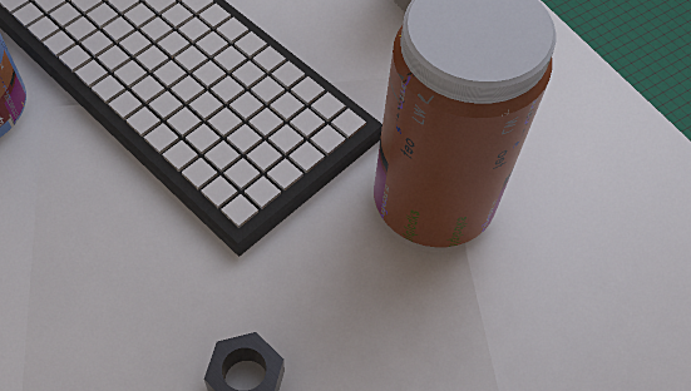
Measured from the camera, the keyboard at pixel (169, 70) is 536 millimeters away.
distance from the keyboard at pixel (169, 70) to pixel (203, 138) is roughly 63 millimeters
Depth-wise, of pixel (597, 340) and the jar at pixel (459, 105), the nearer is the jar at pixel (459, 105).
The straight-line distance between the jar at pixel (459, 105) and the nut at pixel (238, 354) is 182 millimeters.
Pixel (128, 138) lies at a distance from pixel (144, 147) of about 13 millimeters.
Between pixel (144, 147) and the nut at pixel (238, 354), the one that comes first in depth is the nut at pixel (238, 354).
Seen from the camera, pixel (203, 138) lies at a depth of 507 millimeters.
